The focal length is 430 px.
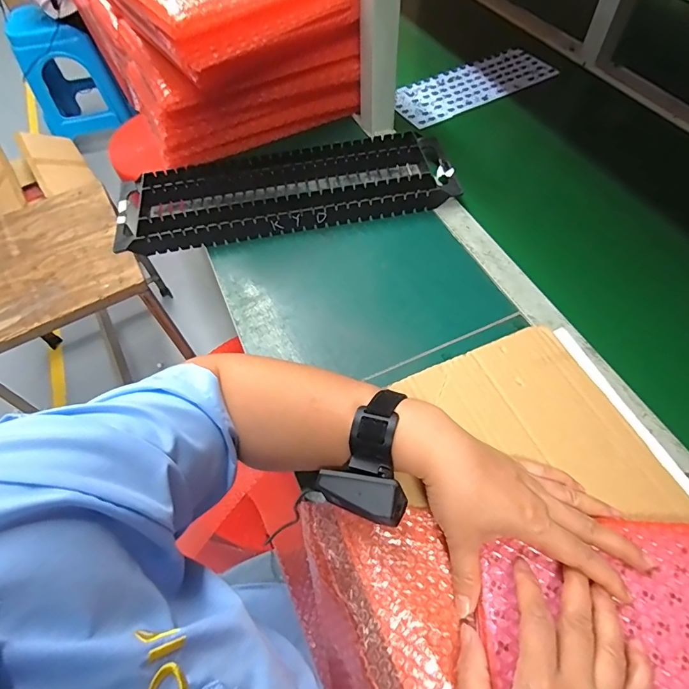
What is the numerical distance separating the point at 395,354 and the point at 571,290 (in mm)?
600

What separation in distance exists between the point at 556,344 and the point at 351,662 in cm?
35.1

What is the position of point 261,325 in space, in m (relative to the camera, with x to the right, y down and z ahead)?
(-0.096, -0.023, 0.494)

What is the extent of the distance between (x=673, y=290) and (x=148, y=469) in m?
0.888

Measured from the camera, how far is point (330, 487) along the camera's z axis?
340mm

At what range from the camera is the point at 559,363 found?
43.7 centimetres

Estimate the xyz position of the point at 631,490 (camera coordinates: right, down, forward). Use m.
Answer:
(0.253, 0.129, 0.375)

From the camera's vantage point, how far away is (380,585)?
33.8cm

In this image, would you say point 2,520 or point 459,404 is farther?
point 459,404

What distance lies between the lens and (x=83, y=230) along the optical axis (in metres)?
1.059

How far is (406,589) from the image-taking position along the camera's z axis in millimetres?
337

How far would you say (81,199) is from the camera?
1078 millimetres

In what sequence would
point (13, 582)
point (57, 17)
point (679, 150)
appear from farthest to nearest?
1. point (57, 17)
2. point (679, 150)
3. point (13, 582)

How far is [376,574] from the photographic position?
13.47 inches

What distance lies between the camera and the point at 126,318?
4.638ft

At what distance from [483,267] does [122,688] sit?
496 mm

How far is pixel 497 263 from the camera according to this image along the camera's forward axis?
525 millimetres

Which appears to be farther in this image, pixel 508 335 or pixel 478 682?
pixel 508 335

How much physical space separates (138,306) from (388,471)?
1.317 meters

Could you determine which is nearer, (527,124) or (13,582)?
(13,582)

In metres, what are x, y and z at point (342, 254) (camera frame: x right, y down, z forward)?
(-0.002, -0.117, 0.557)

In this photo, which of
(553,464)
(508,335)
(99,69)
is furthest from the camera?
(99,69)

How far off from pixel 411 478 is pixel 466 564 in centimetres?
8.1
